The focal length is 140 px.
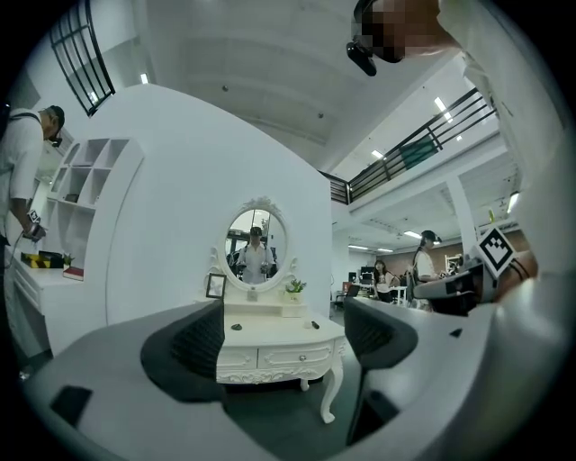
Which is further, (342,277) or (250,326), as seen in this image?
(342,277)

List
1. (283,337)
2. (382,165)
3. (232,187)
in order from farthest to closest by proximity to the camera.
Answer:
(382,165)
(232,187)
(283,337)

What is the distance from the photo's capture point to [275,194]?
117.9 cm

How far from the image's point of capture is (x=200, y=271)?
2.757 ft

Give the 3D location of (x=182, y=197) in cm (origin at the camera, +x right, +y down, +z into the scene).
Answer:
(-84.6, -27.3, 91.4)

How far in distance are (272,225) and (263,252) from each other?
23.5cm

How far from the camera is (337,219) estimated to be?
403.5cm

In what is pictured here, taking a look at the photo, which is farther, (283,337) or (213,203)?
(213,203)

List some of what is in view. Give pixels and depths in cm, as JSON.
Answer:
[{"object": "vanity", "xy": [270, 338], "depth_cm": 53.6}]

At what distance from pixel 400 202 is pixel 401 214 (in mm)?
997

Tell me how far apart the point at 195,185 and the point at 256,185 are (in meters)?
0.513

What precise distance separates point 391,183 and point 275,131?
4.312 m

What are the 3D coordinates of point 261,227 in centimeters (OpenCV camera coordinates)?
(-21.3, -3.4, 108.5)

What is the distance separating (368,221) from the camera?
3.955m

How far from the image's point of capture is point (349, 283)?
487.8 centimetres

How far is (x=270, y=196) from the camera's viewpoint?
115.3 centimetres

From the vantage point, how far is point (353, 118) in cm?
350.9

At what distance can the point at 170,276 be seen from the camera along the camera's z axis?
0.761 m
